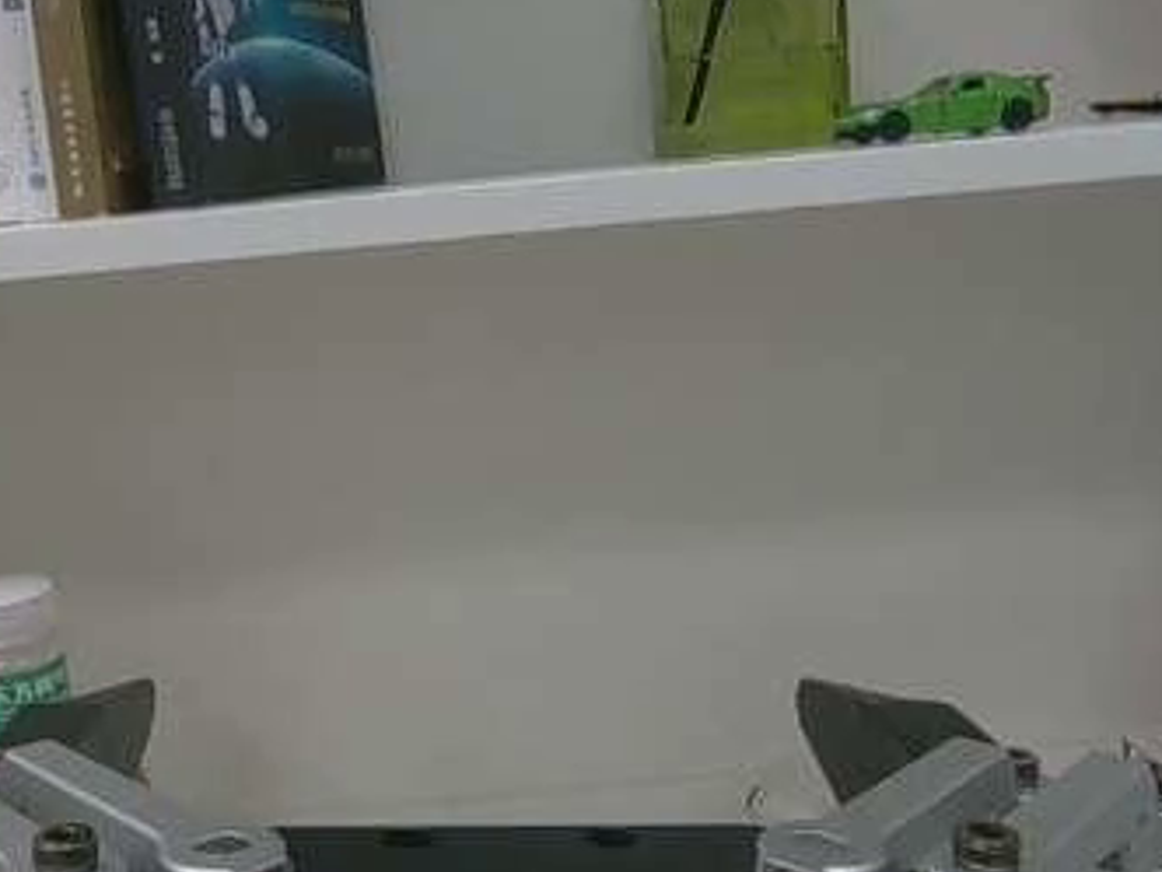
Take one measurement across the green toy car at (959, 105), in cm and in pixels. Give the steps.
Real size ≈ 7.1 cm
Endpoints: (843, 119), (1048, 96)
Apparent size = √((1048 - 843)² + (119 - 96)²) = 206 px
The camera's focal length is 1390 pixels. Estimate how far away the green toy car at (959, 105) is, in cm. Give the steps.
Depth = focal length × real size / apparent size = 1390 × 7.1 / 206 = 47.9 cm
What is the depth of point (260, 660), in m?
0.75
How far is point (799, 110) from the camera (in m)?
0.67
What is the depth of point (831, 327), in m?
0.72
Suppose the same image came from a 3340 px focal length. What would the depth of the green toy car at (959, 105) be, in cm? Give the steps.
Depth = focal length × real size / apparent size = 3340 × 7.1 / 206 = 115.1 cm
